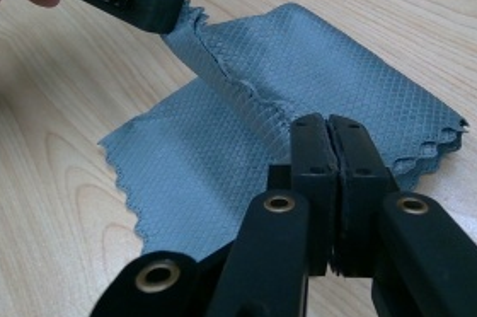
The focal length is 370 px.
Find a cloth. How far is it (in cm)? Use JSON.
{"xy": [280, 67], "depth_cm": 16.5}
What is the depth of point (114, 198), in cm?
17.7
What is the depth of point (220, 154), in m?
0.174
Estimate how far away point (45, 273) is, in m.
0.162
